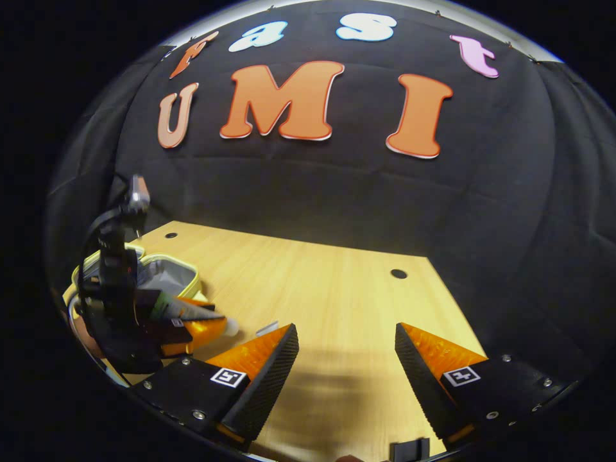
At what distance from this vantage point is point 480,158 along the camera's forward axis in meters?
0.438

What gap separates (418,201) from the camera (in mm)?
567

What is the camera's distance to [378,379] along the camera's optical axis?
0.255m

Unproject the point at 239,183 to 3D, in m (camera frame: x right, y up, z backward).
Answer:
(-0.244, 0.187, -0.677)

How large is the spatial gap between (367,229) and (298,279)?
293 millimetres

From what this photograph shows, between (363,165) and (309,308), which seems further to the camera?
(363,165)

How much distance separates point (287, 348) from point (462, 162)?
0.680 m

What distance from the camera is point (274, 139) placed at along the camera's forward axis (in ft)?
1.922

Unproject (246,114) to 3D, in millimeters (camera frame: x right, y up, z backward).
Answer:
(-226, 434, -563)

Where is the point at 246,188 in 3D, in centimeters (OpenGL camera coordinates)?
(-21.9, 16.6, -68.2)

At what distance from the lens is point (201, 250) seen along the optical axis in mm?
630

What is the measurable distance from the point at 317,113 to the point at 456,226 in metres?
0.610

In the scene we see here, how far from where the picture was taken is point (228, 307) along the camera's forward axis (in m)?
0.414

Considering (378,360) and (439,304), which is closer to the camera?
(378,360)

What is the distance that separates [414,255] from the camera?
0.656m

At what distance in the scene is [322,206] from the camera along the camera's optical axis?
2.146ft

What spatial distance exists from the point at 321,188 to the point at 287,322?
1.447ft

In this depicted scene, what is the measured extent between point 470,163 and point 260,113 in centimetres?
69.1

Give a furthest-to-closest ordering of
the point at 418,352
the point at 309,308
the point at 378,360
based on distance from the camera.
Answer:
1. the point at 309,308
2. the point at 378,360
3. the point at 418,352

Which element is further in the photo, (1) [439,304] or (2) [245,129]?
(2) [245,129]

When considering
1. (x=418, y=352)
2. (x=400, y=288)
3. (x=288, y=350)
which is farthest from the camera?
(x=400, y=288)

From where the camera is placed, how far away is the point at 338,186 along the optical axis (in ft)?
2.005

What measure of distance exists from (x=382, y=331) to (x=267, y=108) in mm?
763
